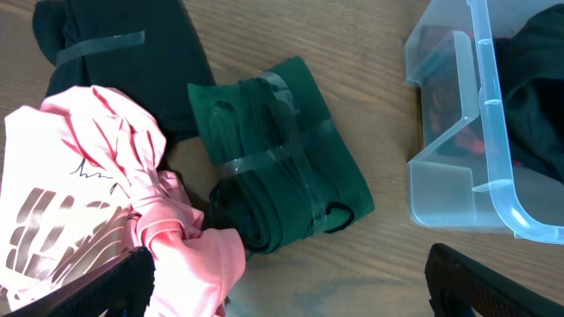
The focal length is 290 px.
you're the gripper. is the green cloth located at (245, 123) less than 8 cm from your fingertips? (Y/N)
N
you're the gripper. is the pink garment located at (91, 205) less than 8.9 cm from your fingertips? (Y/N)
N
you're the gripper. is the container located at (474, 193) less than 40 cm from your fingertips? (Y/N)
Y
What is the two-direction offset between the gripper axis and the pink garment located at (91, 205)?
left 15.0 cm and down 5.8 cm
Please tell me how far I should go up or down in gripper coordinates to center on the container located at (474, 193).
down 3.8 cm
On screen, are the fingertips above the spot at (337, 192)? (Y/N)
N
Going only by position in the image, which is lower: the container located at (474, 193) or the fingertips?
the fingertips
